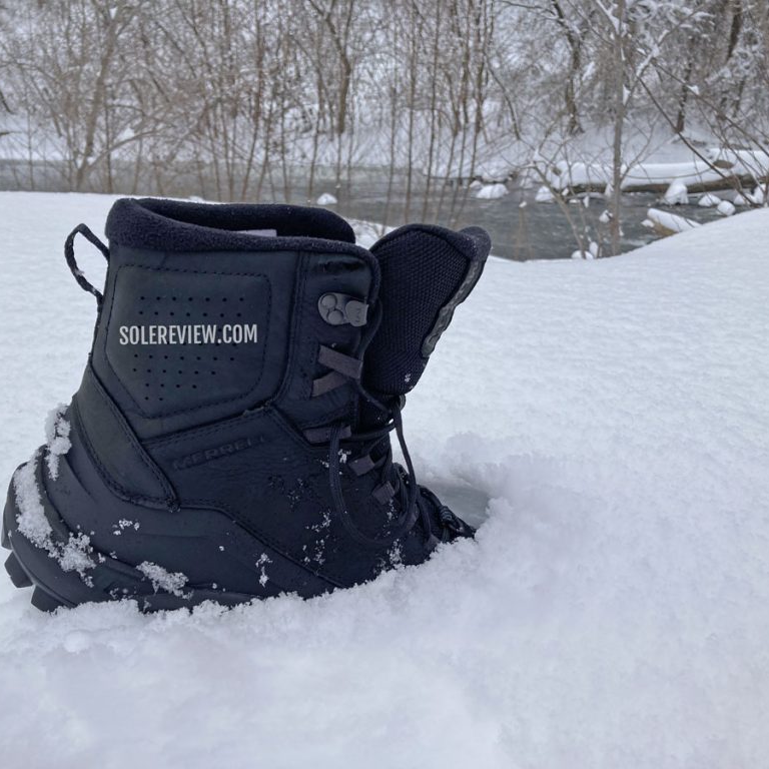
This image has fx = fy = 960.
Query: what is distance of the boot near [240, 413] to the camera
Reply in plain English.
Result: The depth is 517 mm.
Query: camera to the pull loop on heel distance pls
Reply in plain English.
Result: Looks like 568 mm.
Query: how far between the black shoelace near [383, 464] and the perforated leather panel near [187, 336]
Reply in plain English.
Result: About 142 mm, straight-line.
Query: What is the distance between the camera and the black shoelace? Reply in plain English.
Result: About 570 mm.
Query: How much distance separates the camera from the perforated leather panel? Reply in plain English.
Result: About 509 mm.
Query: The boot tongue — depth? Reply in plain English.
Result: Approximately 531 mm.
